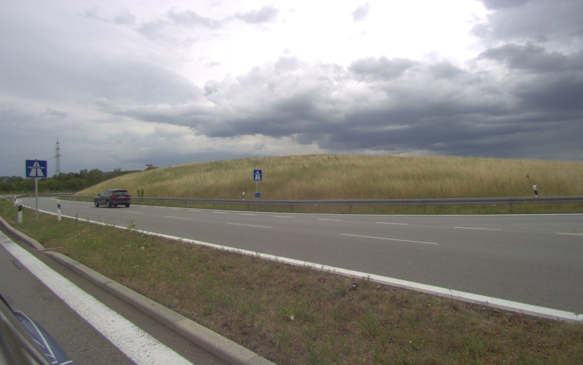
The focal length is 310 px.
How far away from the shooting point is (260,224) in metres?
13.3

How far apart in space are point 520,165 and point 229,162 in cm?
4490

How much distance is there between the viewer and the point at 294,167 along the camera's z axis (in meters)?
41.6

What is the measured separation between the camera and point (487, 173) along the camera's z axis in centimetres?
2460

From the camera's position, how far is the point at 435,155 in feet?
143

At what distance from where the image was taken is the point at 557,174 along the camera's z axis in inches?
922

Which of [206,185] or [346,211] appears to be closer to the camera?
[346,211]

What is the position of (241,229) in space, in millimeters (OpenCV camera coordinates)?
(-1846, 1673, 11248)

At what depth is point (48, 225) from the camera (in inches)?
533

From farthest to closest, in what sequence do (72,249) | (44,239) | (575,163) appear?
1. (575,163)
2. (44,239)
3. (72,249)

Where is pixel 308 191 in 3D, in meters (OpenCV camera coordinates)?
(1.50, 0.70, 26.57)

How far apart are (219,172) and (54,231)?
36950 mm

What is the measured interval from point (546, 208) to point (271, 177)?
88.0 feet

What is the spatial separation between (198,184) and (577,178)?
116ft

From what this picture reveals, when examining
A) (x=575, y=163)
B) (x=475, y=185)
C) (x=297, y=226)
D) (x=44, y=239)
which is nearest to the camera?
(x=44, y=239)

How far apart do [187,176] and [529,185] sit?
4373cm

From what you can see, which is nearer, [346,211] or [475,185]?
[346,211]

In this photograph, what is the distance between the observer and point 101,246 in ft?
25.8

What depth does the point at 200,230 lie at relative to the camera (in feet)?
35.9

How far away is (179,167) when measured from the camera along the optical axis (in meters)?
64.7

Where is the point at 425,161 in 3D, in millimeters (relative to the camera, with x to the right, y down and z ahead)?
(15858, -2372, 36803)

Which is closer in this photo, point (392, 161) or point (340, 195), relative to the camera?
point (340, 195)

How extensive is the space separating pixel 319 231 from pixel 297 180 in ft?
74.9
